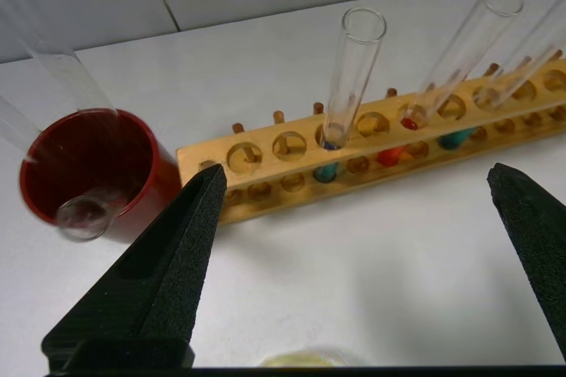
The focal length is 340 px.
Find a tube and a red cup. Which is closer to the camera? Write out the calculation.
Tube: pixel (364, 24), depth ≈ 13.8 cm
Red cup: pixel (96, 150), depth ≈ 24.3 cm
Comparison: 13.8 < 24.3
Closer to the camera: tube
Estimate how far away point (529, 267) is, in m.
0.098
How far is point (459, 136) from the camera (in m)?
0.279
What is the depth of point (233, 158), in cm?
22.2
